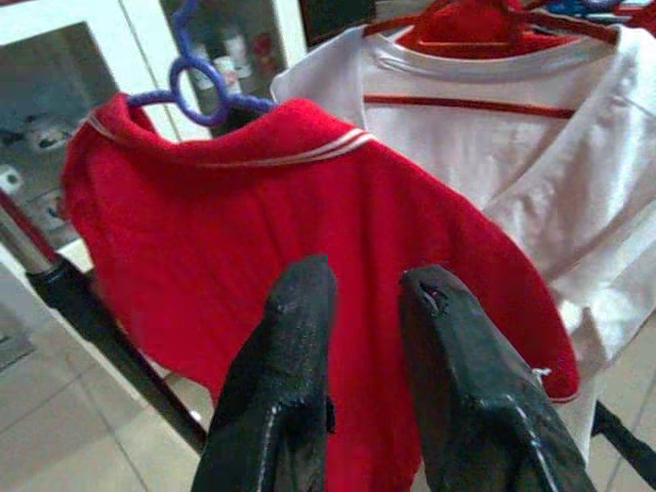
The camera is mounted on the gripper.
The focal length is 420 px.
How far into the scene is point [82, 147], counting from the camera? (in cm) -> About 29.2 centimetres.
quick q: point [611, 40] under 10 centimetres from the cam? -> No
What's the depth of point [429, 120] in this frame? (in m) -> 0.317 metres or so.
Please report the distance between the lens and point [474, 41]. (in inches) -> Roughly 12.0 inches.
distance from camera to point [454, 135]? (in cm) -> The camera is 30.8 centimetres from point [454, 135].
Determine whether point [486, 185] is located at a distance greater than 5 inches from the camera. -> Yes
